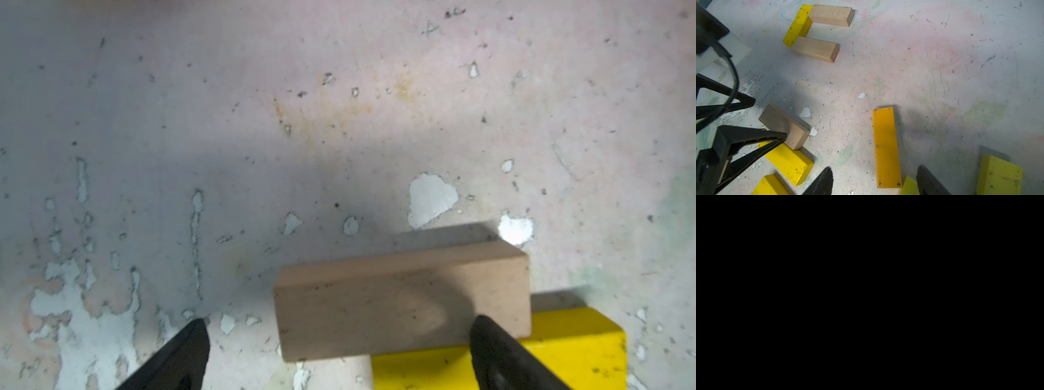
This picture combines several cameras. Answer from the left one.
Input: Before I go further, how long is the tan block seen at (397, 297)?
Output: Roughly 3.5 inches at its longest.
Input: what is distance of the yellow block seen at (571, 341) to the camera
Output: Looks like 3.8 inches.
